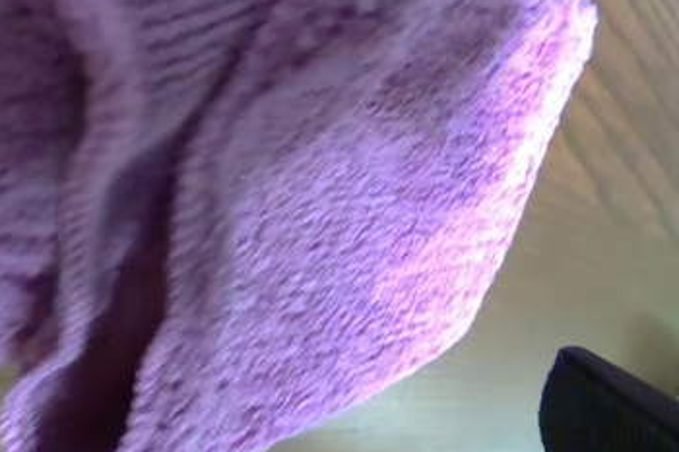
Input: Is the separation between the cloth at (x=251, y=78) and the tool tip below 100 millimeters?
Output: Yes.
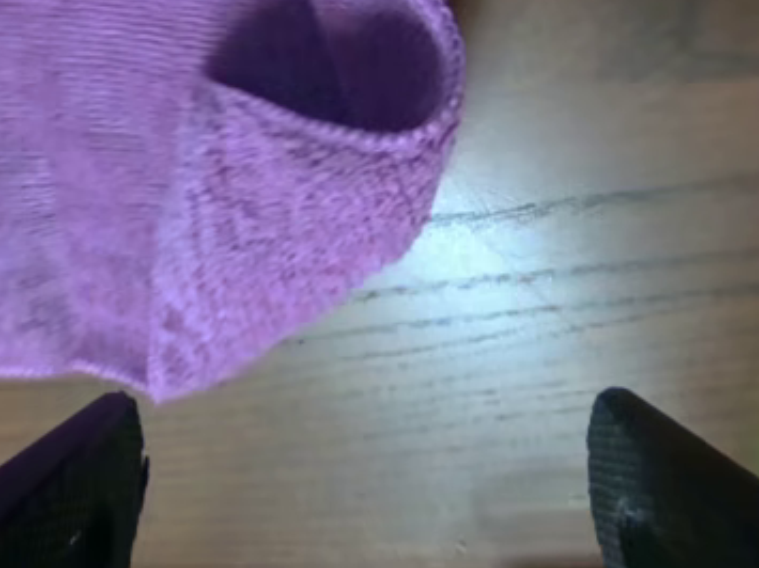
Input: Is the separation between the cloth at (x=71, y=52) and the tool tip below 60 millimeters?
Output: No.
